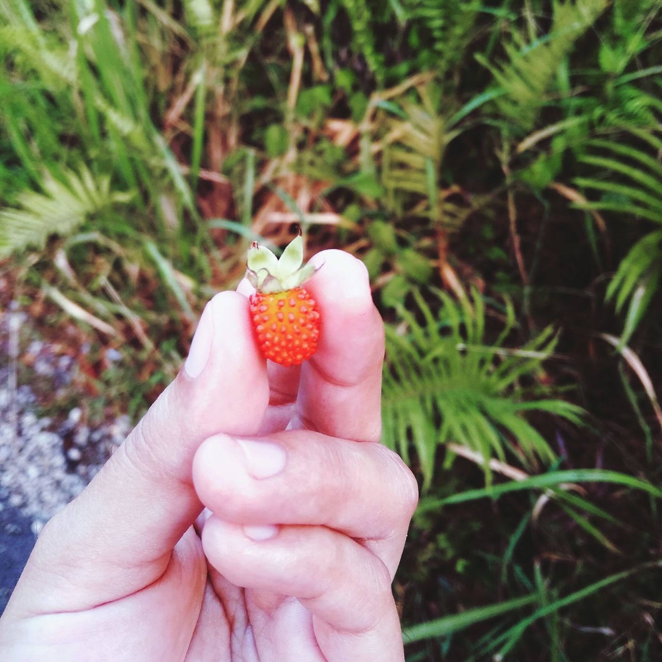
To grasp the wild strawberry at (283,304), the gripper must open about 1.3cm.
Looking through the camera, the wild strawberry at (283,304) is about 15.7cm away.
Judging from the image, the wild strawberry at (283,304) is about 2.5cm long.
